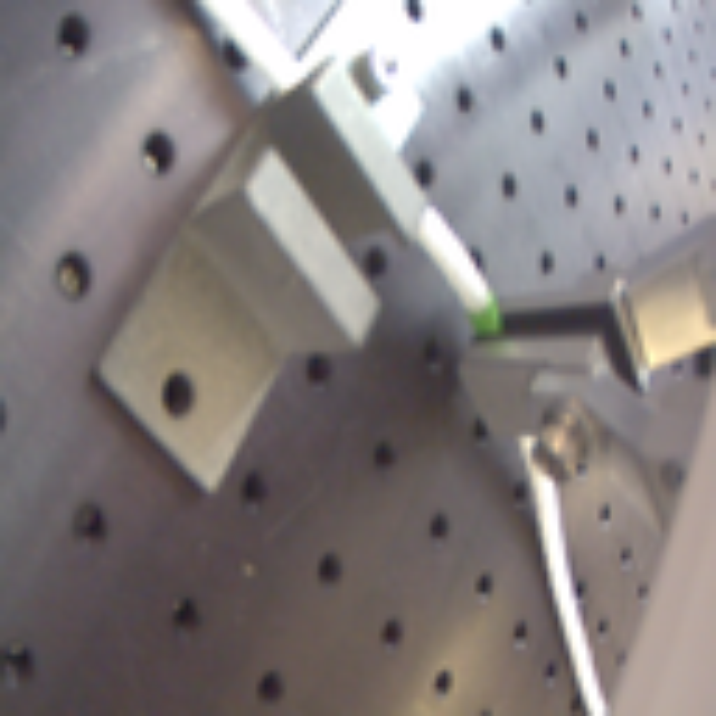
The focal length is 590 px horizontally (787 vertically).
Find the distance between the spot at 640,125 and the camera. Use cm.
23.4

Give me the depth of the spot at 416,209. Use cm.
11.3

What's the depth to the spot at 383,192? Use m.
0.108

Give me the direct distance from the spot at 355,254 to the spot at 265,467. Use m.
0.045

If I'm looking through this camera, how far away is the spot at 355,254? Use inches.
5.6

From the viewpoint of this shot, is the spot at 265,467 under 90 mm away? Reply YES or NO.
NO

